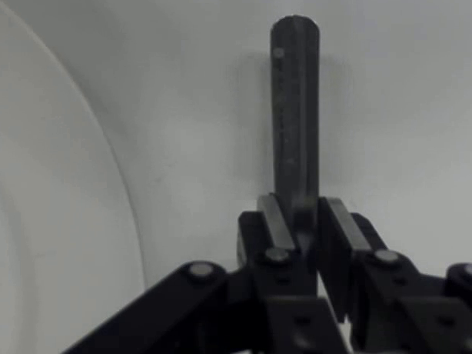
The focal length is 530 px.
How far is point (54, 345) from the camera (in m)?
0.177
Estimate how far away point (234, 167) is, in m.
0.184
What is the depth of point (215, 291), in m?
0.114
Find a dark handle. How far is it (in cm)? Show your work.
Pixel: (296, 108)
Endpoints: (294, 15), (294, 222)
Size in pixels = 222 - 15 = 207 px
True size: about 6.5 cm
Distance from the camera = focal length * true size / size in pixels = 530 * 6.5 / 207 = 16.6 cm
